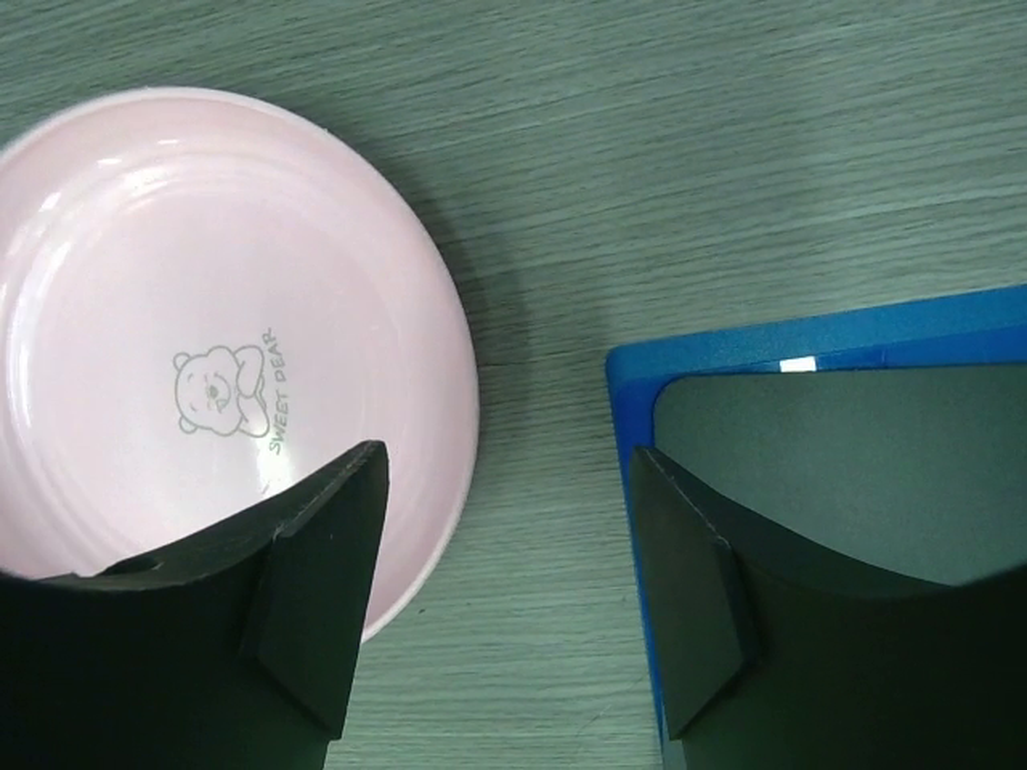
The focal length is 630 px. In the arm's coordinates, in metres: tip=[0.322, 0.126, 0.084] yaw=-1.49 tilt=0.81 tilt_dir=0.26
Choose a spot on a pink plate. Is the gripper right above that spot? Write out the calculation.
Pink plate: at (230, 308)
Spot straight below the gripper: (545, 421)
Offset right in the picture ≈ -0.112 m
Offset up in the picture ≈ 0.039 m
Picture right, in the arm's axes = (cos(yaw), sin(yaw)) = (cos(-1.49), sin(-1.49)) = (0.081, -0.997)
Picture up, in the arm's axes = (-sin(yaw), cos(yaw)) = (0.997, 0.081)
Move = offset right * picture right + offset up * picture up = -0.112 * (0.081, -0.997) + 0.039 * (0.997, 0.081) = (0.030, 0.115) m
Goal = tip + move = (0.322, 0.126) + (0.030, 0.115) = (0.352, 0.241) m
Length of the move = sqrt(0.030^2 + 0.115^2) = 0.119 m
Lined up (within 0.02 m)? 0.119 >= 0.02, so no
